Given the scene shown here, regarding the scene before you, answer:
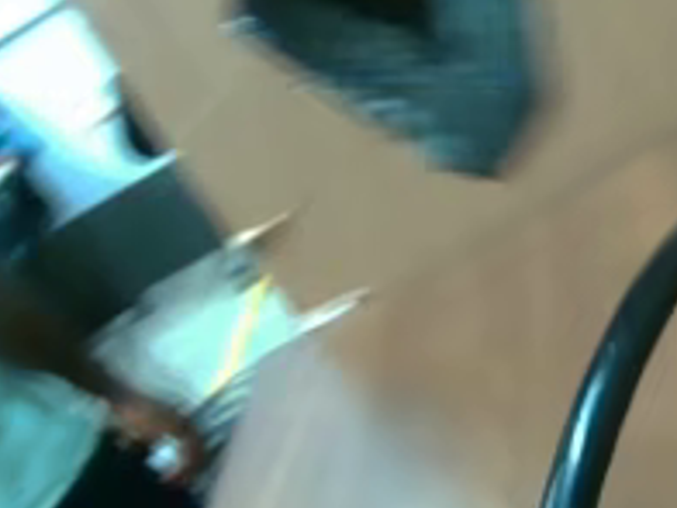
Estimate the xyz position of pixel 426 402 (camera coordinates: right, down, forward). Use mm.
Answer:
(67, 109, 822)

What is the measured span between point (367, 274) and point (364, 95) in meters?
0.92

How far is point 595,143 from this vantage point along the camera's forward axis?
99.0cm

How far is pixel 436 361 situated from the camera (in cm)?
86.4

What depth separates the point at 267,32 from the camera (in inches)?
6.98

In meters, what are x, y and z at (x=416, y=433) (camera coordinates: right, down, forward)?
(0.057, 0.126, 0.791)

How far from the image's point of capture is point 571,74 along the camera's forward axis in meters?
0.96

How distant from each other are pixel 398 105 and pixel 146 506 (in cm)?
132.2

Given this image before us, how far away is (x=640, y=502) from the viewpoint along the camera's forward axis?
0.59 meters

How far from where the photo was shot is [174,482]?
1.45 meters

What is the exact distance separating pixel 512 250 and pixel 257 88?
264 millimetres

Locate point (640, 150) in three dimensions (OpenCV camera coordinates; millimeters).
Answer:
(269, -92, 967)

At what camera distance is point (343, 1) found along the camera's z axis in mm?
161

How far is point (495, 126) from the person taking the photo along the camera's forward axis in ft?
0.43

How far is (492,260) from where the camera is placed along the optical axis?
3.141ft

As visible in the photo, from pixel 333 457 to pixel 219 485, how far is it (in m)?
0.12
